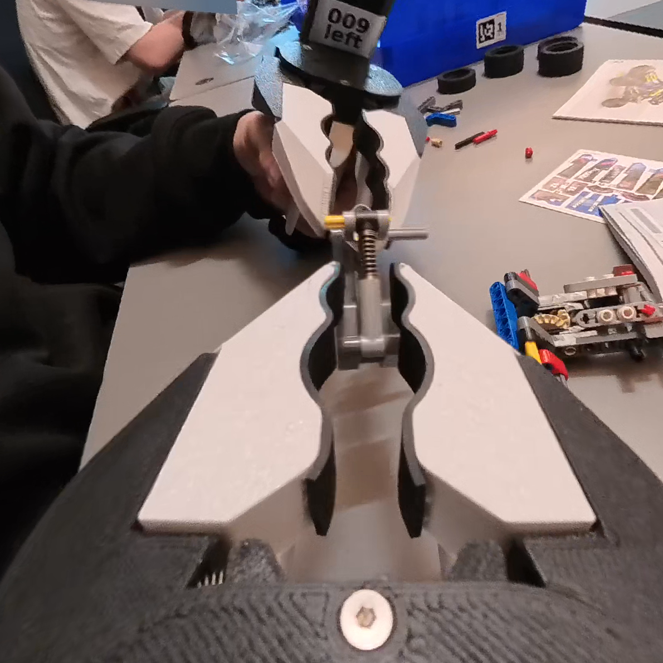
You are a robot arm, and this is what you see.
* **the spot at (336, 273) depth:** 0.123 m
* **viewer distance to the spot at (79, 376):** 0.264 m
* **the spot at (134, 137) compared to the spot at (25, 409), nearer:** the spot at (25, 409)
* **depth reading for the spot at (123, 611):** 0.058 m
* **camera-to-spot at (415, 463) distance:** 0.072 m
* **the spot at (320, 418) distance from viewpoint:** 0.080 m
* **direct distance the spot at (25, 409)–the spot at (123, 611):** 0.215 m
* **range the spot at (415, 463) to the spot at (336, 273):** 0.064 m
